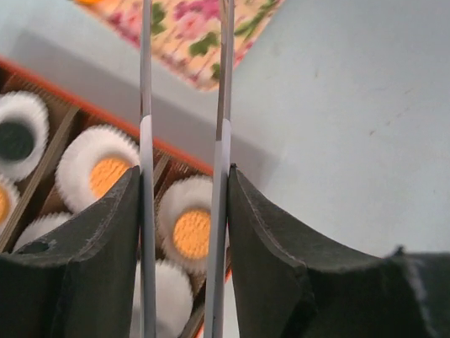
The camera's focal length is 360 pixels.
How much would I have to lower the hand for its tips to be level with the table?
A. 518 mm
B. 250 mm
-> B.
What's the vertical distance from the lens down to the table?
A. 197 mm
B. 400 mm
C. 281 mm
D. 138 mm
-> B.
